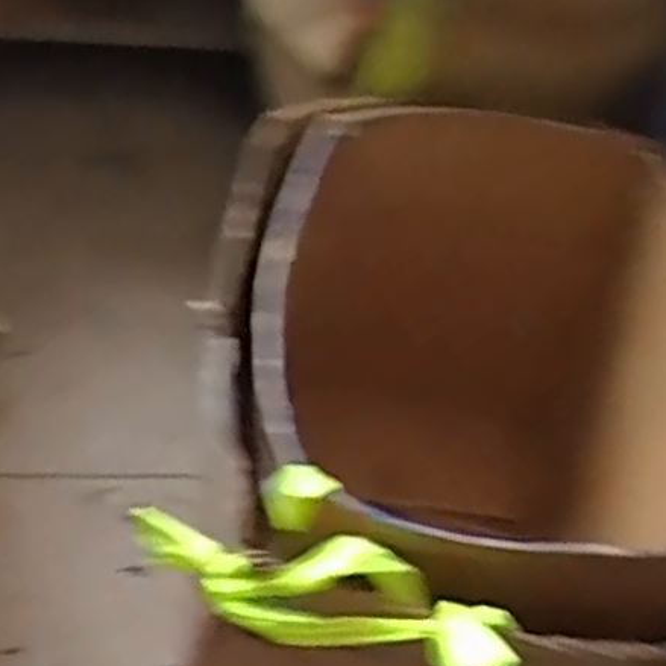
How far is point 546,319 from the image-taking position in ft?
4.260

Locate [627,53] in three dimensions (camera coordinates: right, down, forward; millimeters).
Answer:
(362, -349, 1351)

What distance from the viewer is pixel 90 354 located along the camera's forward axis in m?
1.314

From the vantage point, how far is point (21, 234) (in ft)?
5.392

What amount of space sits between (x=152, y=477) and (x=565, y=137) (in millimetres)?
624

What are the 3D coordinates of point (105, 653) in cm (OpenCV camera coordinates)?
(-28.0, 39.6, 117.9)

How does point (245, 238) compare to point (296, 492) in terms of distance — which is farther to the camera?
point (245, 238)

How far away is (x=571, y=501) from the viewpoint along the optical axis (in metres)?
1.427

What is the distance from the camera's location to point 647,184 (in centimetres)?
109.1

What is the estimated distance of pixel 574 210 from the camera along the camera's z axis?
1.179m

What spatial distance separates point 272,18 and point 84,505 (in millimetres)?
636

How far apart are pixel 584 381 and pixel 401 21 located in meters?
0.511

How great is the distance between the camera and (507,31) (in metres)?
1.461

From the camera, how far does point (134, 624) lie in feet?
3.898

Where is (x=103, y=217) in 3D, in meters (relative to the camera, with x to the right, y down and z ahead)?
(-0.394, -0.198, 1.676)

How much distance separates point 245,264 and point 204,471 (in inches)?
14.96

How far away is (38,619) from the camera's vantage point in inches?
46.49

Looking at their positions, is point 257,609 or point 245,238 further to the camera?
point 245,238

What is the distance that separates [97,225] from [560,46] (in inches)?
30.40

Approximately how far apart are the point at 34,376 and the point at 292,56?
53.0 centimetres
